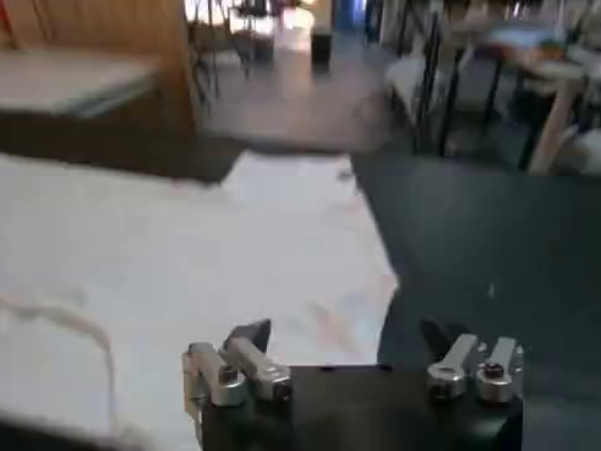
Question: Tell me the distance between the camera and the surface at (541, 326).
a) 185 mm b) 40 mm c) 399 mm d) 85 mm
Answer: c

Question: From this vantage point, how far off is the surface at (392, 212)?
a) 606 mm b) 1261 mm c) 292 mm d) 140 mm
Answer: a

Question: Does the surface at (590, 311) fall at a range of less than 870 mm from the camera?
a) Yes b) No
Answer: a

